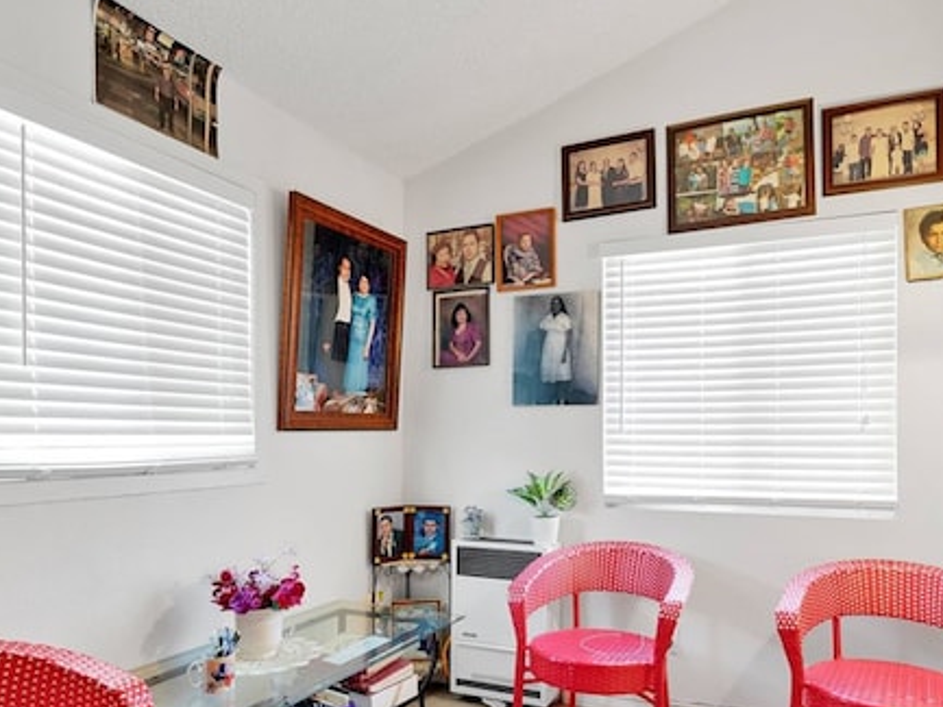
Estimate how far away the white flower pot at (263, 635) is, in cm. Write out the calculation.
Edge pixels: (260, 609), (260, 660)
Physical size ~ 17.0 cm
Apparent size = 660 - 609 = 51 px
Focal length ~ 660 px
Distance from the camera = focal length * physical size / apparent size = 660 * 17.0 / 51 = 220.0 cm
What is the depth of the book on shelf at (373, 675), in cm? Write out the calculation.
Edge pixels: (343, 689), (414, 660)
Physical size ~ 30.2 cm
Apparent size = sqrt((414 - 343)**2 + (689 - 660)**2) = 77 px
Distance from the camera = focal length * physical size / apparent size = 660 * 30.2 / 77 = 258.9 cm
